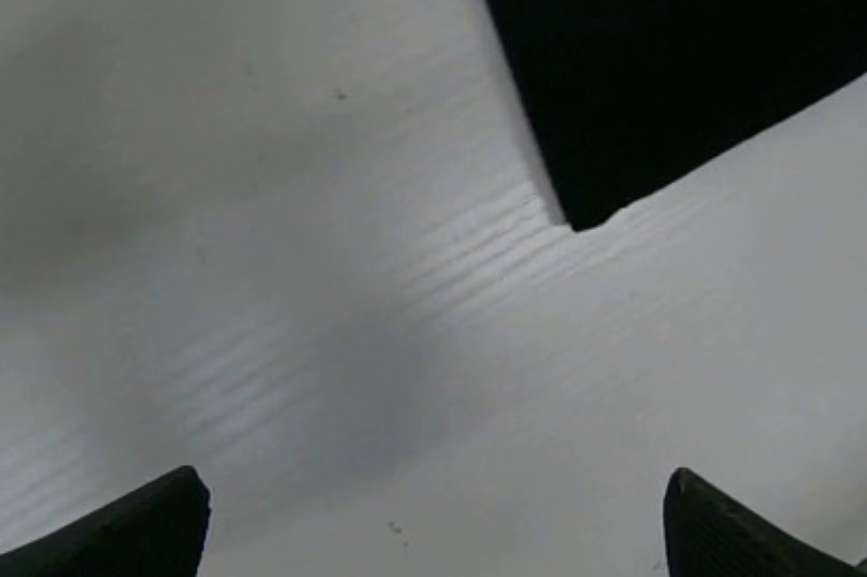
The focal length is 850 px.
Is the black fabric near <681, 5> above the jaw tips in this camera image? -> Yes
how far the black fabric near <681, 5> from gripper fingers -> Approximately 16.5 centimeters
